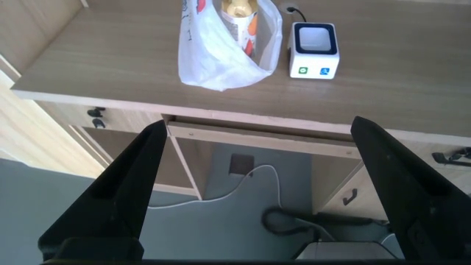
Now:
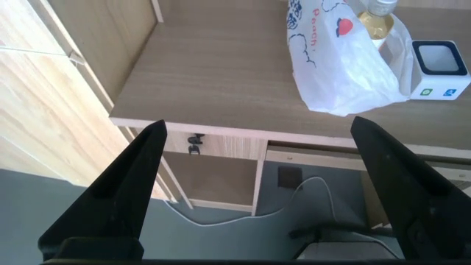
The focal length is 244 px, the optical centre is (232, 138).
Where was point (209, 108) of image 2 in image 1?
[103, 83]
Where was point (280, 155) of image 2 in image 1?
[182, 131]
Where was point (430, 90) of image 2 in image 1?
[306, 68]
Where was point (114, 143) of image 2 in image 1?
[39, 119]
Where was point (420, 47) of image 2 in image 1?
[301, 29]
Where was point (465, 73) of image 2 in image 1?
[335, 52]
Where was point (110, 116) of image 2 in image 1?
[11, 88]
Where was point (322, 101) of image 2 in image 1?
[192, 75]
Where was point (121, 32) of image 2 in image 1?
[31, 13]
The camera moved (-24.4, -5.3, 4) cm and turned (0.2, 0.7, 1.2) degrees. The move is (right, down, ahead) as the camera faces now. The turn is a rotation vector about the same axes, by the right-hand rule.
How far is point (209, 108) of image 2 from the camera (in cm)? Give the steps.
Match in image 1: (103, 83)
Lens distortion: small
With the camera's turn undone = (103, 83) rotated by (-0.2, -0.7, -1.2) degrees = (98, 86)
Parallax in x = 98 - 209 = -111 px
Pixels from centre = 98 - 232 = -134 px
Depth = (focal length · move right - pixels from centre · move ahead) / parallax = (244 · (-24.4) - (-134) · 4) / (-111) = (-5953.6 - (-536)) / (-111) = -5417.6 / (-111) = 48.8 cm
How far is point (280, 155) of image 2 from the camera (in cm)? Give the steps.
Match in image 1: (182, 131)
Lens distortion: small
With the camera's turn undone = (182, 131) rotated by (-0.2, -0.7, -1.2) degrees = (179, 133)
Parallax in x = 179 - 280 = -101 px
Pixels from centre = 179 - 232 = -53 px
Depth = (focal length · move right - pixels from centre · move ahead) / parallax = (244 · (-24.4) - (-53) · 4) / (-101) = (-5953.6 - (-212)) / (-101) = -5741.6 / (-101) = 56.8 cm
